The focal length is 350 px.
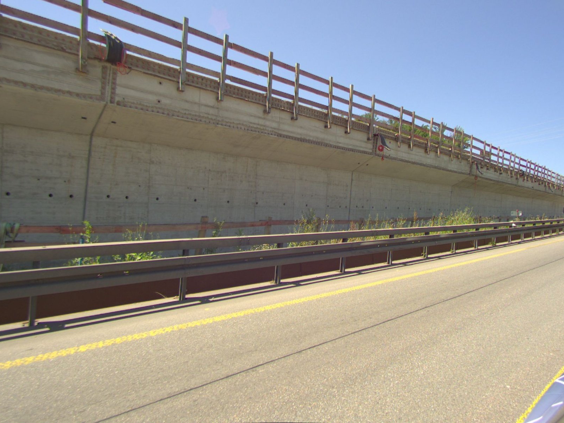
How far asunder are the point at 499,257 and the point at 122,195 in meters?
11.1

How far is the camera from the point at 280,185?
12.3 m

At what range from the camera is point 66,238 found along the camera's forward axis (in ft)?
26.7

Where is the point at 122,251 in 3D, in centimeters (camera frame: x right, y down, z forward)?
(-227, 55, 503)

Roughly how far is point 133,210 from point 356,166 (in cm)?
904

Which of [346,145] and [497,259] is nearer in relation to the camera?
[497,259]

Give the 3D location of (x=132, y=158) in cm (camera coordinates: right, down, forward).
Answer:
(-383, -131, 898)

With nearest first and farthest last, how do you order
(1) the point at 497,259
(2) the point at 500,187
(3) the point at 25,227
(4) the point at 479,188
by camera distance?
(3) the point at 25,227 < (1) the point at 497,259 < (4) the point at 479,188 < (2) the point at 500,187

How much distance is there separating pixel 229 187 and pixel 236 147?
1219 mm

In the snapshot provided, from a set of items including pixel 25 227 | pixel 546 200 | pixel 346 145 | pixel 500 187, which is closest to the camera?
pixel 25 227

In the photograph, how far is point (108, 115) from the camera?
7.94m

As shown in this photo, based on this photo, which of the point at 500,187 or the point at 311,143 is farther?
the point at 500,187

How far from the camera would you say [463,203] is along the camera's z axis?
74.2 ft

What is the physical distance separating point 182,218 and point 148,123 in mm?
2721

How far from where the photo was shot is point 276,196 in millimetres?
12149

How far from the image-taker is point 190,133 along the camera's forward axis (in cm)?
935

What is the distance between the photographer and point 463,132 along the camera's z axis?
19101mm

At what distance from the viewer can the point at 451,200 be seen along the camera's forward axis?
2134 cm

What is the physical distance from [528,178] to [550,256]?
845 inches

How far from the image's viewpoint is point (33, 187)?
7664 mm

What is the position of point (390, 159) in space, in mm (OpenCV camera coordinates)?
(4669, -2137, 15006)

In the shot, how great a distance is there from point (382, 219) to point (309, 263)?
6022 millimetres

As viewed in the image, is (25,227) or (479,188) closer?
(25,227)
